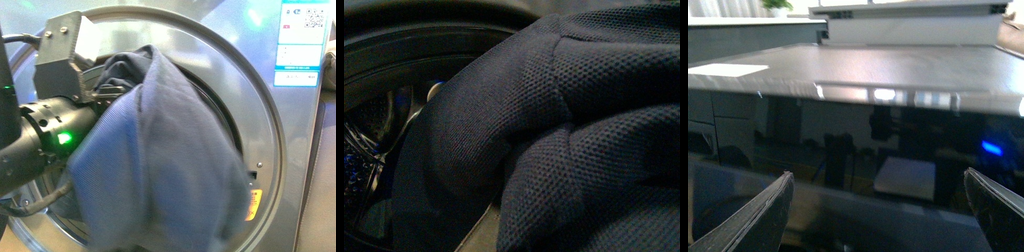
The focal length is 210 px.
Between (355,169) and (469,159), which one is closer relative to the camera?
(469,159)

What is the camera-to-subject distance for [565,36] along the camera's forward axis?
0.063 metres

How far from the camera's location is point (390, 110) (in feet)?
1.870

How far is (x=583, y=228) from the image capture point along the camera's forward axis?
2.42 inches

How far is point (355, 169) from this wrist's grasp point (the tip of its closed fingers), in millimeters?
587

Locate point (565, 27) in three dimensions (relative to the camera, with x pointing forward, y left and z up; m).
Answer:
(0.064, -0.016, 0.031)

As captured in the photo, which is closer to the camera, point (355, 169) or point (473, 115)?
point (473, 115)

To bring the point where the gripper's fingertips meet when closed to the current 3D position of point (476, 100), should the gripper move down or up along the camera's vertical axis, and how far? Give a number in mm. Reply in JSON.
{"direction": "up", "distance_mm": 28}

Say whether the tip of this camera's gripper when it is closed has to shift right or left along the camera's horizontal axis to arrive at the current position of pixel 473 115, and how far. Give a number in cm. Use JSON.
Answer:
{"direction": "left", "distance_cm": 2.2}

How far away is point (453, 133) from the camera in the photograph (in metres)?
0.073

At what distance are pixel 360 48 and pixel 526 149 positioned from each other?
0.168 meters

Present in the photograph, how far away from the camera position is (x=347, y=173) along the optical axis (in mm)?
505

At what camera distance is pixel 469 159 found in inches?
2.61

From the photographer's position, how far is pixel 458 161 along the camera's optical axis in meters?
0.070

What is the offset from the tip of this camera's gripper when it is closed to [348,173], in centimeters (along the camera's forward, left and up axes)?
(40.4, 40.9, -9.0)

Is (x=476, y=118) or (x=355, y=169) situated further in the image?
(x=355, y=169)

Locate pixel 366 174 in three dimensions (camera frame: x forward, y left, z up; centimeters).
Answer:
(53.3, 37.3, -11.8)

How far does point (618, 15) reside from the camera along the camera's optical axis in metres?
0.062

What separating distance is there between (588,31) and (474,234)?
0.070 metres

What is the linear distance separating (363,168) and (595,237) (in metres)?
0.630

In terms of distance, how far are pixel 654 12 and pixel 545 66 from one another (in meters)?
0.035

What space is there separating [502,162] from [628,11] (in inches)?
2.33

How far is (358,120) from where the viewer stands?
54.9 cm

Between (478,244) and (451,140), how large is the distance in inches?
1.35

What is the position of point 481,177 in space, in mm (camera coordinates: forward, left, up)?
(71, 10, -16)
